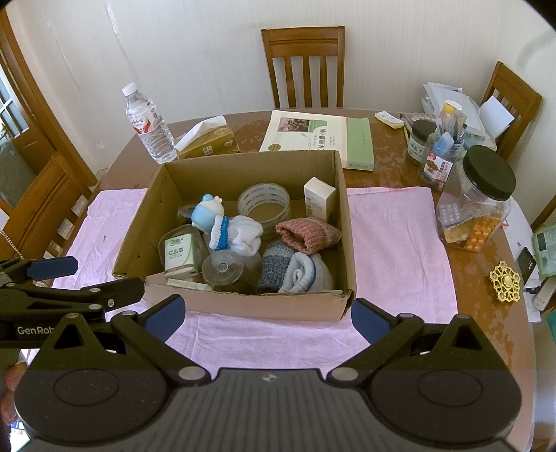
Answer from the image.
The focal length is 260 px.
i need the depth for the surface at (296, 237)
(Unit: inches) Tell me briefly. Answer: Depth: 13.3 inches.
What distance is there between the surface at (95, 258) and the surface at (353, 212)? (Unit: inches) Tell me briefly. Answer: 19.9 inches
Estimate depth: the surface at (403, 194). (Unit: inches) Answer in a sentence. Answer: It's about 16.7 inches away.
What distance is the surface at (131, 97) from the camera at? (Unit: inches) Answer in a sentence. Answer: I'd say 17.2 inches.
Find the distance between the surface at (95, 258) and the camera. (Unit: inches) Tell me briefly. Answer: 17.5 inches, roughly.
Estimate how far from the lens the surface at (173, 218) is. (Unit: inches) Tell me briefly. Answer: 17.4 inches.
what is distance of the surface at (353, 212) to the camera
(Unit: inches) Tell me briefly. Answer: 16.4 inches.
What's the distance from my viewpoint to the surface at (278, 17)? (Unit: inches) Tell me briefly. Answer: About 34.4 inches.
